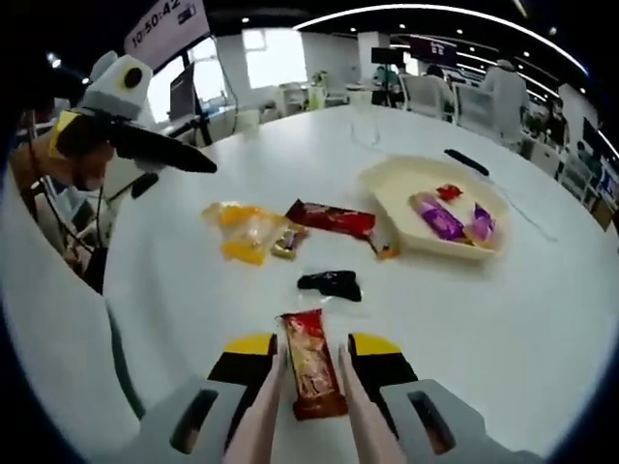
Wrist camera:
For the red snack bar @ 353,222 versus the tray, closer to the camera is the red snack bar.
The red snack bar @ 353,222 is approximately 0.028 m in width.
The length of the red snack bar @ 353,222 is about 0.096 m.
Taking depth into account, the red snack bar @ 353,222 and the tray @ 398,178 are 0.130 m apart.
